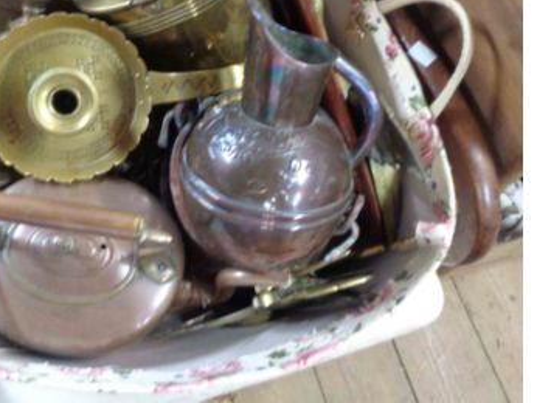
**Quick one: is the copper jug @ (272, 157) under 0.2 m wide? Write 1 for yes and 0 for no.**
1

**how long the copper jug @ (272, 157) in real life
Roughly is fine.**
Taking its longest dimension, the copper jug @ (272, 157) measures about 0.22 m.

